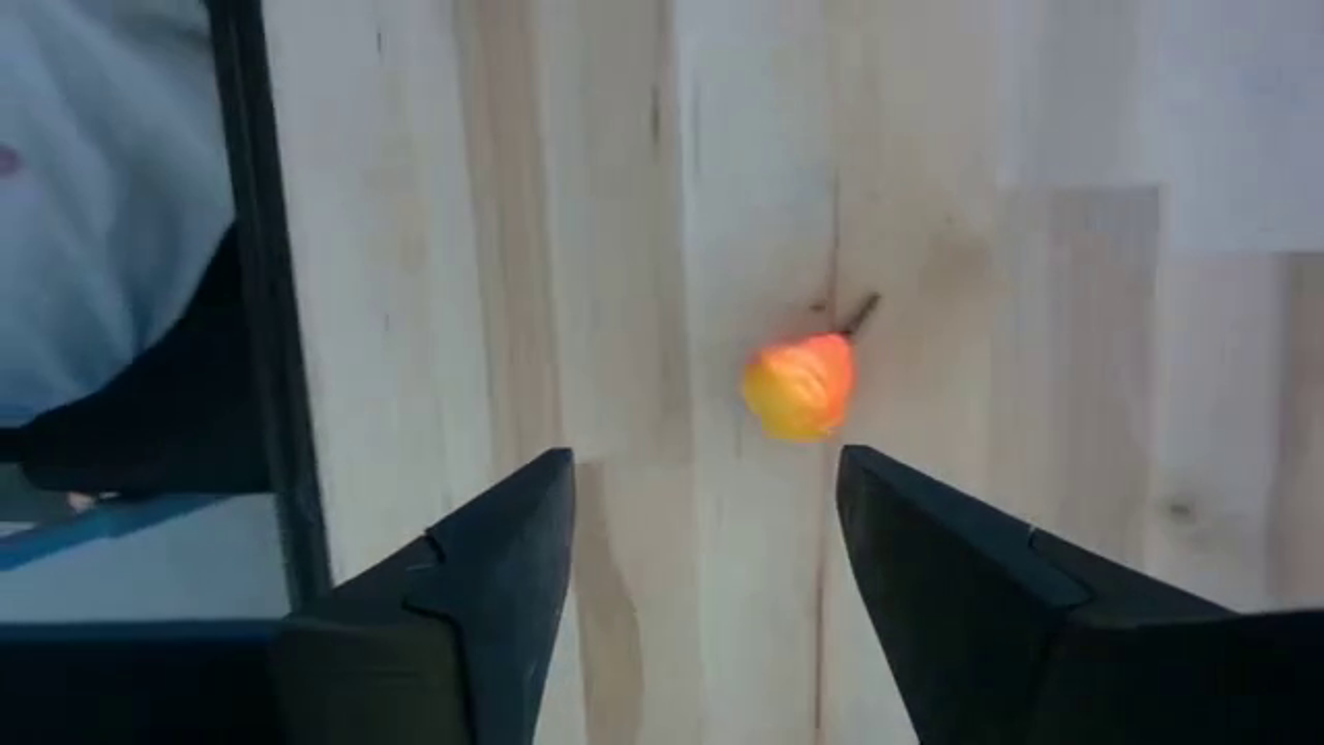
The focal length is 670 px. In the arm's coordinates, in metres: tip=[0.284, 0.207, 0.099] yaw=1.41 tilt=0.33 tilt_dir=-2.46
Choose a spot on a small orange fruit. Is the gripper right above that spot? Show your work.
Small orange fruit: at (799, 388)
Where the gripper would land: (762, 400)
Offset right in the image ≈ 0.010 m
Offset up in the image ≈ 0.005 m
Image right, in the arm's axes = (cos(yaw), sin(yaw)) = (cos(1.41), sin(1.41)) = (0.160, 0.987)
Image up, in the arm's axes = (-sin(yaw), cos(yaw)) = (-0.987, 0.160)
Move = offset right · image right + offset up · image up = 0.010 · (0.160, 0.987) + 0.005 · (-0.987, 0.160) = (-0.003, 0.011) m
Goal = tip + move = (0.284, 0.207) + (-0.003, 0.011) = (0.281, 0.218) m
Distance to move = √((-0.003)² + 0.011²) = 0.011 m
Lined up (within 0.02 m)? 0.011 < 0.02, so yes
